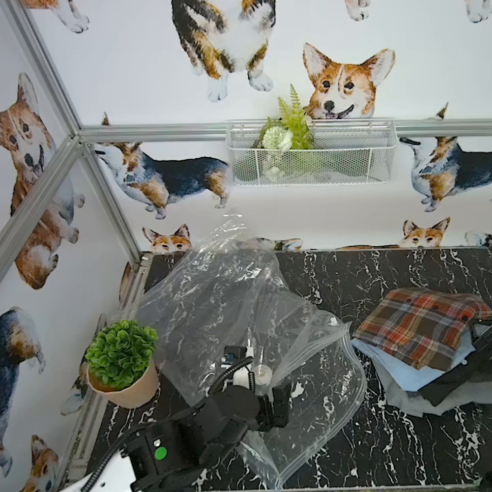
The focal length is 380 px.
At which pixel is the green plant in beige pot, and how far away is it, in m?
(122, 369), 0.825 m
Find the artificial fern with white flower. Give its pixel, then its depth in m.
(292, 131), 0.833 m
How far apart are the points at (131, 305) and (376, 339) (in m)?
0.730
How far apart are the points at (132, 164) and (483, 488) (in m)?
1.102
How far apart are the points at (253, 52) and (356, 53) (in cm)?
22.7
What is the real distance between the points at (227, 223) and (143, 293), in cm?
33.0
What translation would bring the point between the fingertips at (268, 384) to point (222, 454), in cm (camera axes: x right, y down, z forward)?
-4.8, 4.8, -18.9
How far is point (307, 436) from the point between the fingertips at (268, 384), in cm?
22.5
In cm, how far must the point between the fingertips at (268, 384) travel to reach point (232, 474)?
25.3
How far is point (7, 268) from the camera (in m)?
0.677
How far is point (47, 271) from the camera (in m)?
0.828
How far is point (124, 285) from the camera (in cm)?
120.9
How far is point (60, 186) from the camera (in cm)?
84.2
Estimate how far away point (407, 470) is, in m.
0.819
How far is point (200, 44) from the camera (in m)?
0.818
